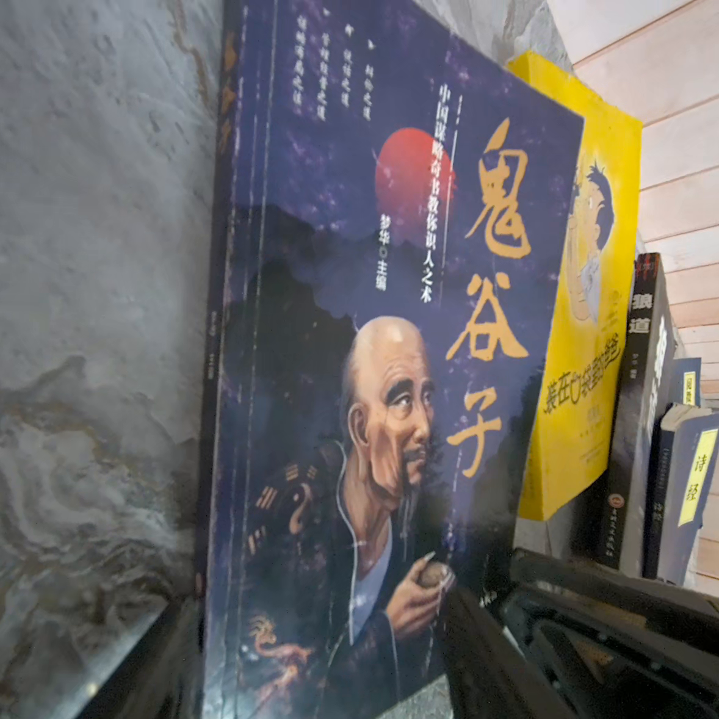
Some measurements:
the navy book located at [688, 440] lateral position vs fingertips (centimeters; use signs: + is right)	30.9
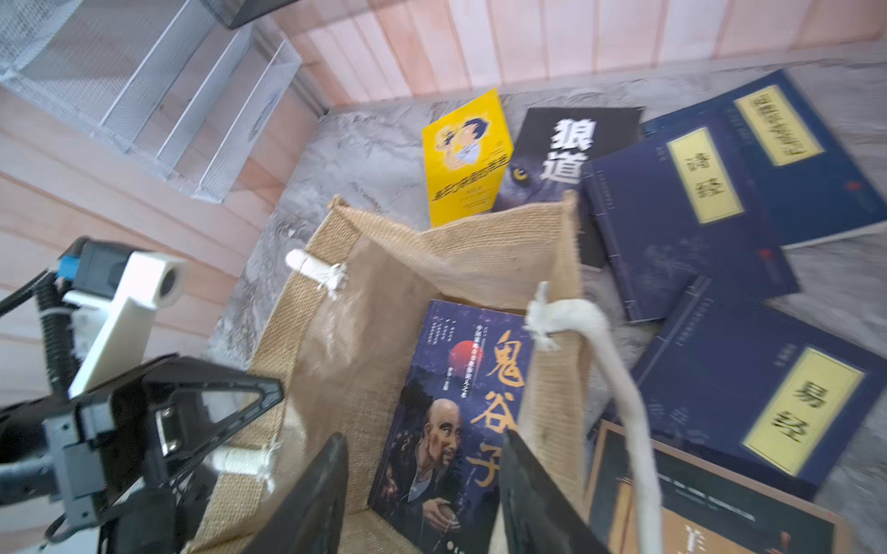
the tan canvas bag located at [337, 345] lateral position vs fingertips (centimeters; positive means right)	-7.7
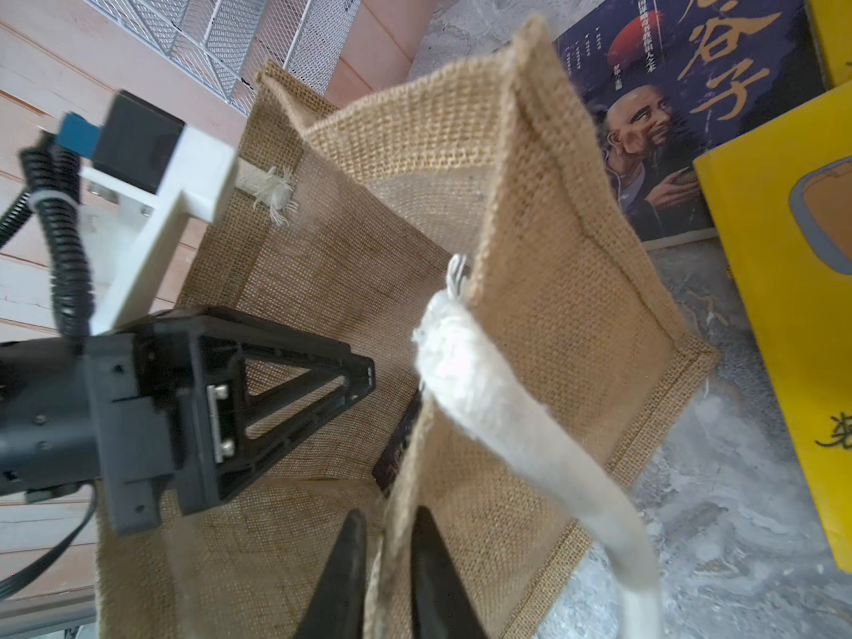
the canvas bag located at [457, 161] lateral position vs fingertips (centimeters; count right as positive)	1.5
